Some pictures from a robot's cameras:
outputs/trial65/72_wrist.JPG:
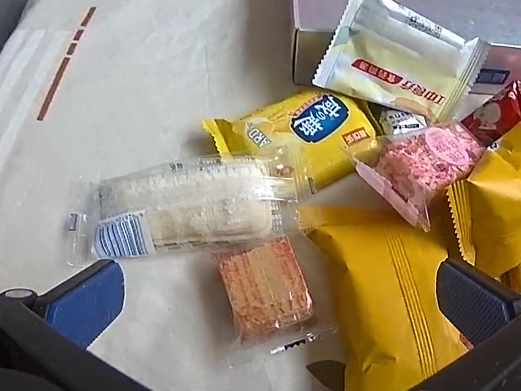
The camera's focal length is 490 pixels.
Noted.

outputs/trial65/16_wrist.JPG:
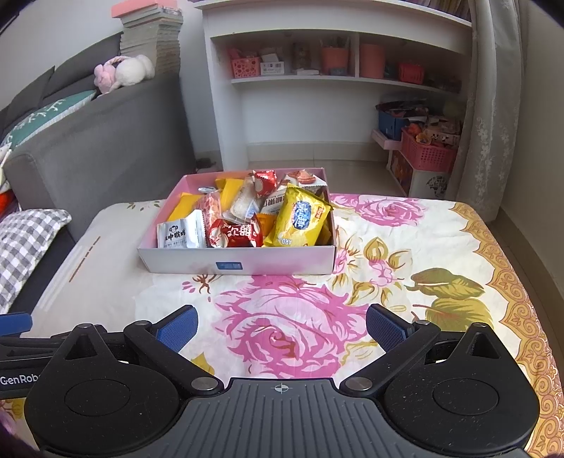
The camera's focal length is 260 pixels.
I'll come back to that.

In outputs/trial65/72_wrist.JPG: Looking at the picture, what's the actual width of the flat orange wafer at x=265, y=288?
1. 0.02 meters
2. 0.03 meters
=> 2. 0.03 meters
